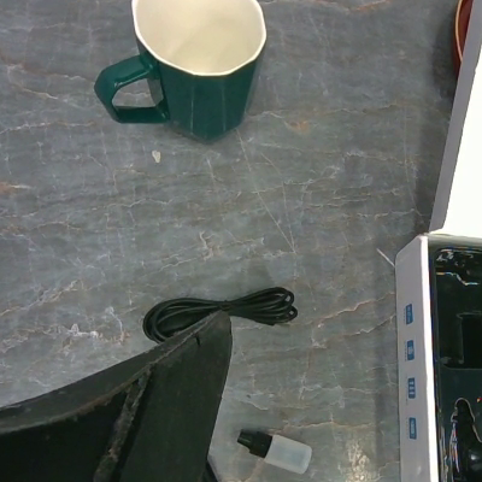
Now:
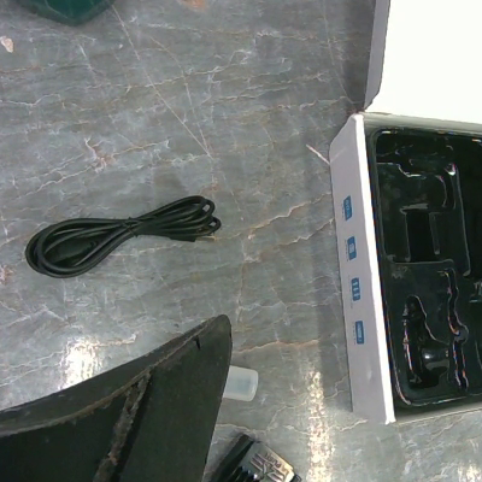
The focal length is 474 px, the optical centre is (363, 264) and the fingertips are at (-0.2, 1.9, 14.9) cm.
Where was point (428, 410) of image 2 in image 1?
out of view
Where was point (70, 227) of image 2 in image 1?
[179, 304]
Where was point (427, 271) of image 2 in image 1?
[477, 377]
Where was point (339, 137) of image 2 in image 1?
[406, 248]
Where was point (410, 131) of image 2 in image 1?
[468, 250]
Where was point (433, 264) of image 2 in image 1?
out of view
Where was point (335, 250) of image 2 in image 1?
[394, 347]
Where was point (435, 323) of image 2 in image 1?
out of view
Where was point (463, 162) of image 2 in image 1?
out of view
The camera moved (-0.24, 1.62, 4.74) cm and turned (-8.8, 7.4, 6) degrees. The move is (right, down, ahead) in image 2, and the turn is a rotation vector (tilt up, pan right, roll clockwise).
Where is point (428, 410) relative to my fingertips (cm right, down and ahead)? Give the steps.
Same point in image 1: out of view, so can't triangulate
Estimated depth ≈ 30.7 cm
Right of the camera = (x − centre x) × depth ÷ focal length = (428 − 363) × 30.7 ÷ 474 = 4.2 cm
Down from the camera = (y − centre y) × depth ÷ focal length = (410 − 264) × 30.7 ÷ 474 = 9.5 cm
Offset = (right, down, depth) − fingertips = (4.2, 9.5, 30.7) − (-0.2, 1.9, 14.9) = (4.4, 7.6, 15.8) cm
Between the fingers? no
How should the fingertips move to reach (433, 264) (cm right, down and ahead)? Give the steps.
Same point in image 1: out of view, so can't triangulate
Estimated depth ≈ 33.2 cm
Right of the camera = (x − centre x) × depth ÷ focal length = (433 − 363) × 33.2 ÷ 474 = 4.9 cm
Down from the camera = (y − centre y) × depth ÷ focal length = (264 − 264) × 33.2 ÷ 474 = 0.0 cm
Offset = (right, down, depth) − fingertips = (4.9, 0.0, 33.2) − (-0.2, 1.9, 14.9) = (5.1, -1.9, 18.3) cm
Between the fingers? no
